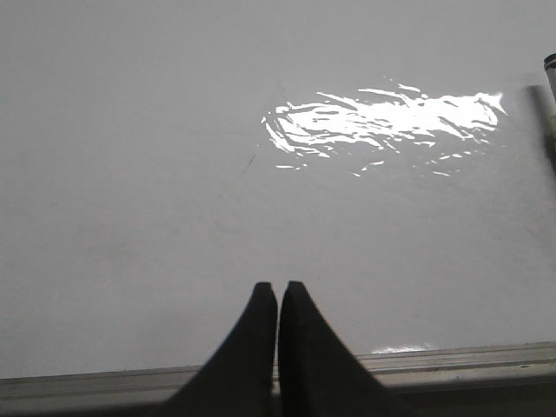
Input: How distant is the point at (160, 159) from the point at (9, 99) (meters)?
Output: 0.114 metres
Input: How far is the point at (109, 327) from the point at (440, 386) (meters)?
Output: 0.192 metres
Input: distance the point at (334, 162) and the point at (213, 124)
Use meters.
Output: 0.088 metres
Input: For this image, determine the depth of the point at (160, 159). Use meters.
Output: 0.286 metres
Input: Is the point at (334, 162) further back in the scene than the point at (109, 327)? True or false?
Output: true
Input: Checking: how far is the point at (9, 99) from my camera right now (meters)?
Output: 0.296 metres
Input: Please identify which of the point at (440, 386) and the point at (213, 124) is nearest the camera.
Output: the point at (440, 386)
